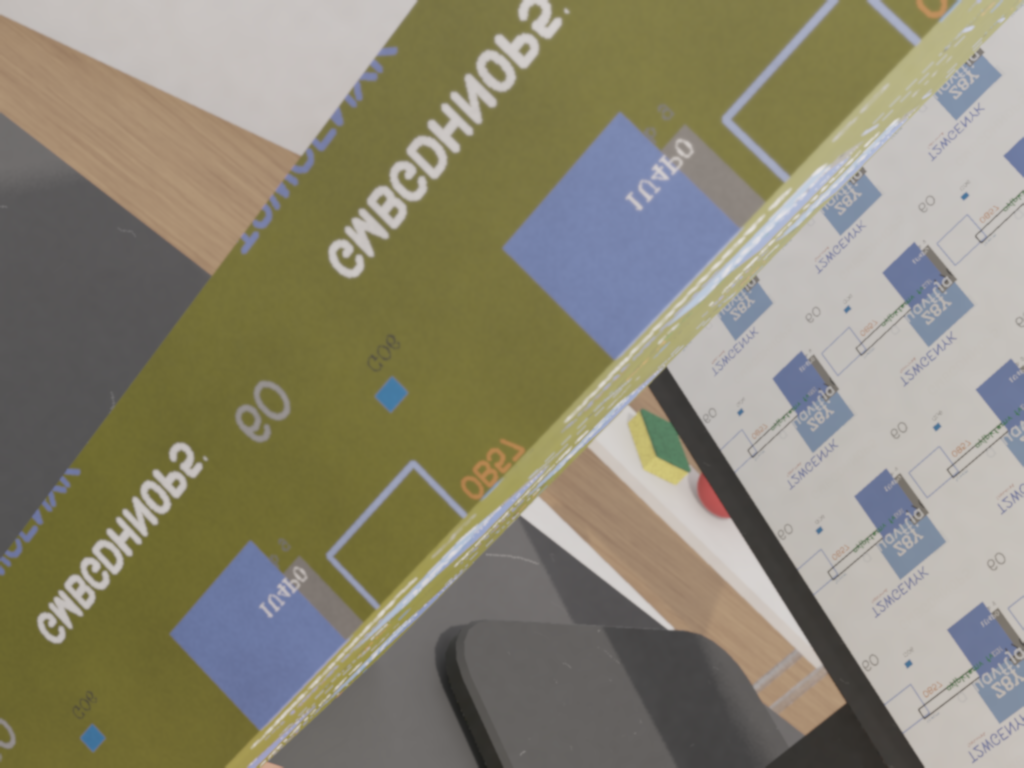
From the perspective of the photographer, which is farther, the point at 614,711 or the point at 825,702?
the point at 825,702

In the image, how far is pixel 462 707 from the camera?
1.549 feet

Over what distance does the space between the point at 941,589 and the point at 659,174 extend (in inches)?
11.83

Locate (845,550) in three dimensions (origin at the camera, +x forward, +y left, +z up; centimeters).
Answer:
(47.5, -11.1, -5.6)

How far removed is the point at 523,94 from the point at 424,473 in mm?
58

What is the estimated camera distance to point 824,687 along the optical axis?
275.6 cm

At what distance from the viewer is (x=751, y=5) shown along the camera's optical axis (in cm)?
17.9

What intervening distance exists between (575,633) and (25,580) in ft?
1.019

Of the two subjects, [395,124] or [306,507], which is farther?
[306,507]

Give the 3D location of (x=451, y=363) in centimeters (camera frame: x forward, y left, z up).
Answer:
(20.7, 0.9, 0.3)

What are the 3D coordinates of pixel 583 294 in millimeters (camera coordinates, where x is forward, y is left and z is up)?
(197, -10, 12)

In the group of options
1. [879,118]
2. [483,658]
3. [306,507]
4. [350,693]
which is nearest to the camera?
[306,507]

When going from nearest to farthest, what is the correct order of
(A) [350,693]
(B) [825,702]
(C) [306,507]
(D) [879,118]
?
1. (C) [306,507]
2. (D) [879,118]
3. (A) [350,693]
4. (B) [825,702]

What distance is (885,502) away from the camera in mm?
468

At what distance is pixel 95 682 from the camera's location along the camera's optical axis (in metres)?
0.248

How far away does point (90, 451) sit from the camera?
9.29 inches

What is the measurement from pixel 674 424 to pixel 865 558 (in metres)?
0.094

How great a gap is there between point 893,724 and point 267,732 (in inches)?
10.14

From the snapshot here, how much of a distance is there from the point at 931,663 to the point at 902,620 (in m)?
0.016

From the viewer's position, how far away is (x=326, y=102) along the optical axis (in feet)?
9.313

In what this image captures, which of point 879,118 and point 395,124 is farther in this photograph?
point 879,118

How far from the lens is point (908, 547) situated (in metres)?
0.460

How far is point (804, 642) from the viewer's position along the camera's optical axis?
1846 mm
